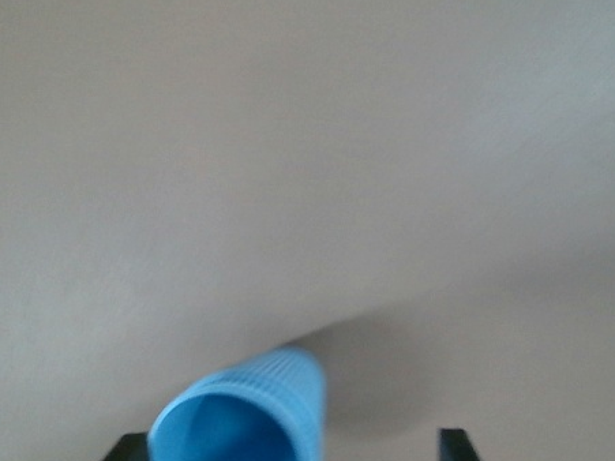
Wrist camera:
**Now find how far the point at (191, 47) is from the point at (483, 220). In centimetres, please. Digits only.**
22.9

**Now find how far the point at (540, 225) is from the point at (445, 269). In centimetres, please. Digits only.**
6.7

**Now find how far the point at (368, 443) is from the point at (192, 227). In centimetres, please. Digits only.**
19.4

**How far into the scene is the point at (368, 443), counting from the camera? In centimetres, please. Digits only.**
35.8

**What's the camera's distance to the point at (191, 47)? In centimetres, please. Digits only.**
36.9

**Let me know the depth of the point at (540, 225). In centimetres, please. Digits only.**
33.4

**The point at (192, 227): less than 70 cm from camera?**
yes

